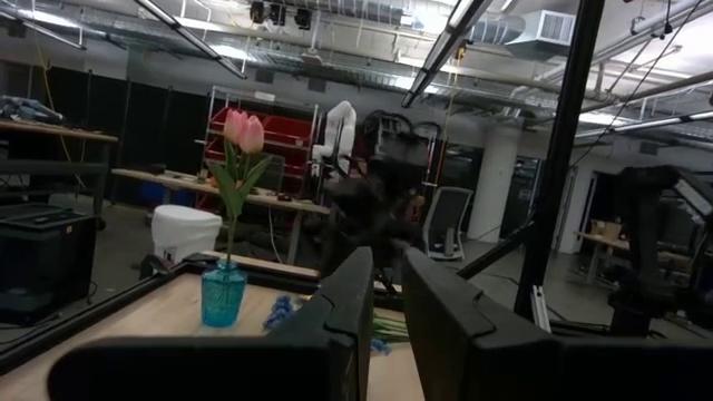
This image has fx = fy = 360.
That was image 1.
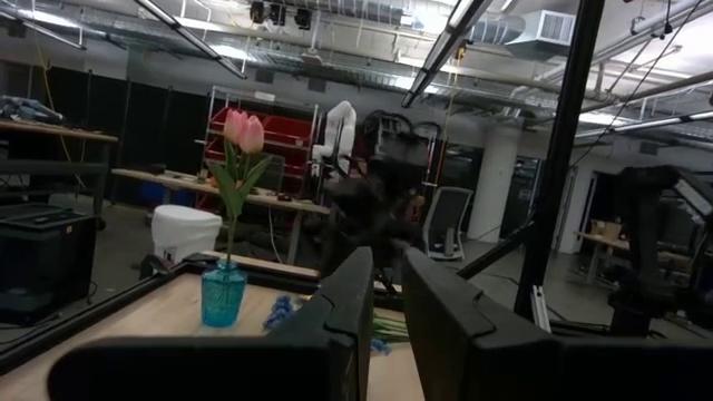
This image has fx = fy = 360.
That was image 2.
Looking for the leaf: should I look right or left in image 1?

Left

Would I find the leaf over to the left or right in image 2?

Left

